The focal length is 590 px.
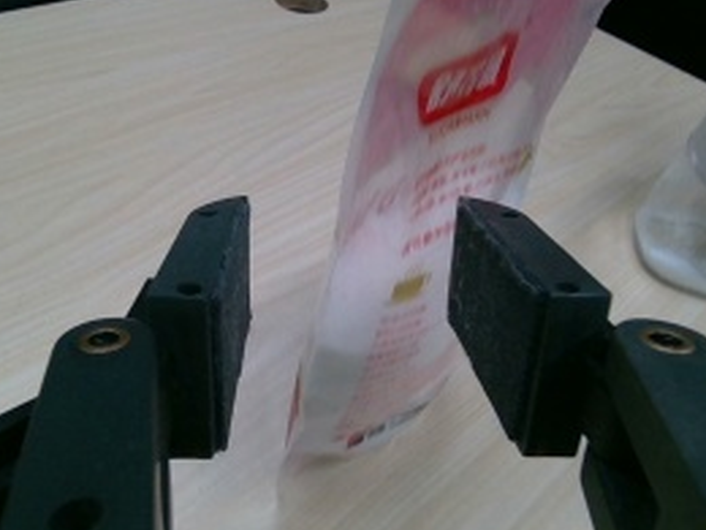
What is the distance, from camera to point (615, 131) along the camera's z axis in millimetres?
468

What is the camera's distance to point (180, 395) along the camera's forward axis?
0.263ft

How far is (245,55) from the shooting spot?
449mm

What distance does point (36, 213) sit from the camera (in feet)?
0.990

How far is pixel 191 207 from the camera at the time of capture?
1.071 ft

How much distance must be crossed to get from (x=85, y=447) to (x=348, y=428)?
0.162 meters

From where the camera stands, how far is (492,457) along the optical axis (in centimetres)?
25.8

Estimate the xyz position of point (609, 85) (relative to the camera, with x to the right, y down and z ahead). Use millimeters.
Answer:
(222, -156, 521)

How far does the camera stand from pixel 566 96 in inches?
19.44

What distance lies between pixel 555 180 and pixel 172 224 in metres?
0.256

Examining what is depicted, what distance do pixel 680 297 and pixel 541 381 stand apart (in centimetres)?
31.3

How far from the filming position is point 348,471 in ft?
0.792

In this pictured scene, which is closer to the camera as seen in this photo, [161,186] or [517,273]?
[517,273]

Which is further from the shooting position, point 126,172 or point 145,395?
point 126,172

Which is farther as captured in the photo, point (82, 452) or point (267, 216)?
point (267, 216)

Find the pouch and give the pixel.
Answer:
[438, 153]

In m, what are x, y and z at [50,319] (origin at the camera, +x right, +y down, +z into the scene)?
(-0.139, 0.025, 0.261)

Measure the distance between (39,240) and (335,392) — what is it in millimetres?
196
